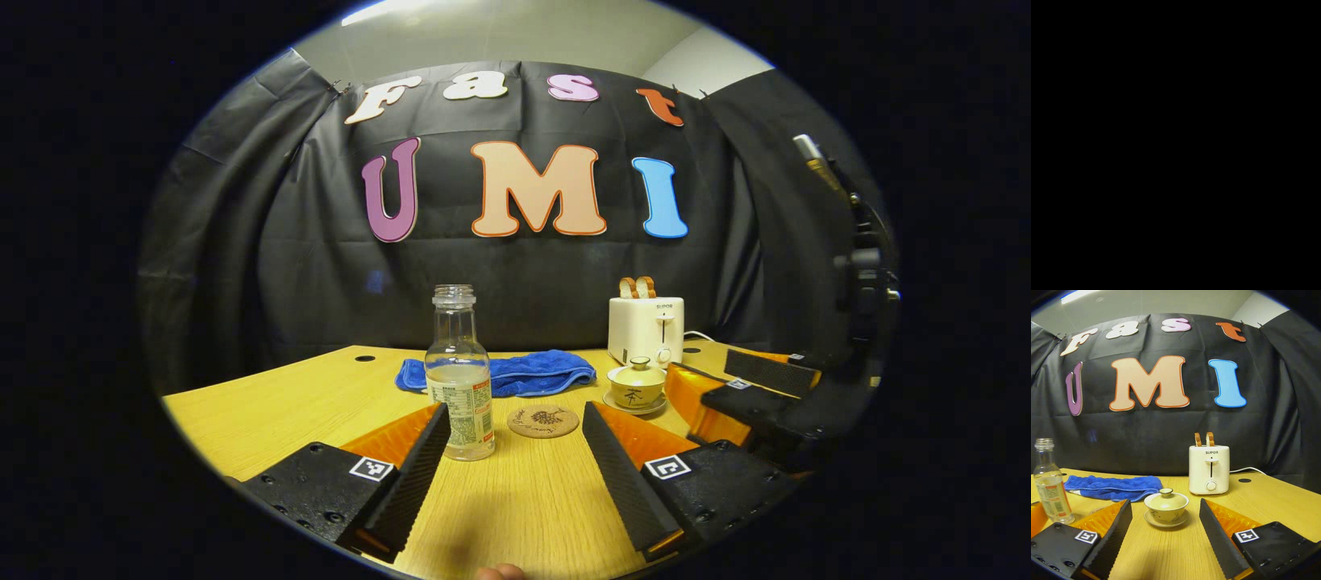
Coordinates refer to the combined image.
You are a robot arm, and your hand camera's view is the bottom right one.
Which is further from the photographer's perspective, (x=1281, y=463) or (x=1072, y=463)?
(x=1072, y=463)

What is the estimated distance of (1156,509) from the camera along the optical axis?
222mm

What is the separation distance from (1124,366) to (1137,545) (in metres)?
0.823

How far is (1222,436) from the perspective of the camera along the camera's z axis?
2.102 feet

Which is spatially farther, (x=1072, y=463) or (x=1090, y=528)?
(x=1072, y=463)

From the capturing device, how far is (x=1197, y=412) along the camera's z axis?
0.646 m

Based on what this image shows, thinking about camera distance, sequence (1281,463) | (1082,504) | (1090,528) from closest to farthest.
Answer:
(1090,528) < (1082,504) < (1281,463)

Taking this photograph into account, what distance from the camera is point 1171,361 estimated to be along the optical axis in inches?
25.23

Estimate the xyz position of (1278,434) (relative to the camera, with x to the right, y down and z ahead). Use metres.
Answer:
(0.551, -0.012, 0.588)

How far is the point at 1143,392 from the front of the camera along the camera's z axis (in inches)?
24.80

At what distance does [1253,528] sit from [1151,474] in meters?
0.666

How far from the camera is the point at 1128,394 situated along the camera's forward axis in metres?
0.627

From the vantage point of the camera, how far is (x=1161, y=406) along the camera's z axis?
25.24 inches

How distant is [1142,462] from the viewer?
26.63 inches

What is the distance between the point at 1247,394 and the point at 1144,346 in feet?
2.174

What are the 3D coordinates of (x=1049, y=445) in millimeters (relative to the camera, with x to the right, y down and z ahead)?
(-242, 19, 180)

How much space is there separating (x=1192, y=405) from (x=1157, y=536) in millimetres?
603
